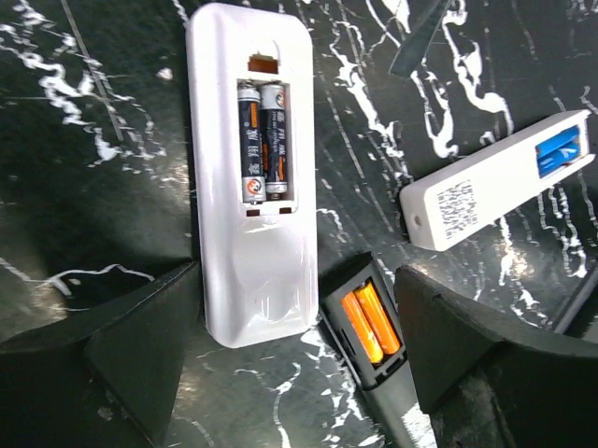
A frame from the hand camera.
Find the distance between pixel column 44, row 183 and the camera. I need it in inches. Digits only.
5.0
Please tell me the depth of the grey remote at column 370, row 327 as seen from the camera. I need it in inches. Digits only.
7.2
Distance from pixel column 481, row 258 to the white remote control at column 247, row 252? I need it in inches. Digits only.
6.5
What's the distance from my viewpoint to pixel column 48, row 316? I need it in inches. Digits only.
5.2
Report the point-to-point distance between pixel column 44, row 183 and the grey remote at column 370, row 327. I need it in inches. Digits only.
6.0
